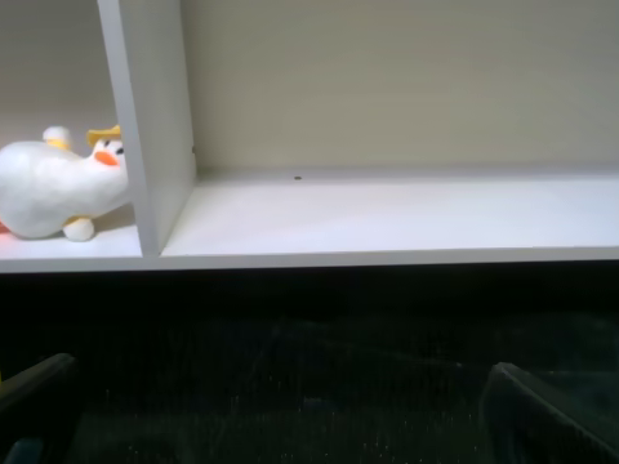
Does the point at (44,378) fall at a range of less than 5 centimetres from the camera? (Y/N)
N
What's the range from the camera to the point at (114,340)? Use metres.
0.363 metres
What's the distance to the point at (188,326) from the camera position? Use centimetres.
38.2 centimetres
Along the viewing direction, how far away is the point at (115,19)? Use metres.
0.246 metres
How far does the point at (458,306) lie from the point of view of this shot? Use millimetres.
411 millimetres
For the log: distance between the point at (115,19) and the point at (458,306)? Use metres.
0.364 metres
